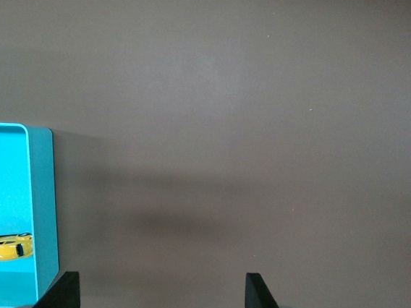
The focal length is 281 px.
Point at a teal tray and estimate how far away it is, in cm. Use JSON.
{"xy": [42, 204], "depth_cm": 49.0}
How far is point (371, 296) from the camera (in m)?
0.590
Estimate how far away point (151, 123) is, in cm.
52.3
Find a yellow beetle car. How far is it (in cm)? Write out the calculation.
Location: (7, 246)
Edges: (6, 235), (8, 260)
Apparent size = √((8 − 6)² + (260 − 235)²) = 25 px
True size ≈ 4.7 cm
Depth = focal length × true size / apparent size = 281 × 4.7 / 25 = 52.8 cm
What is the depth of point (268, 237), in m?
0.565
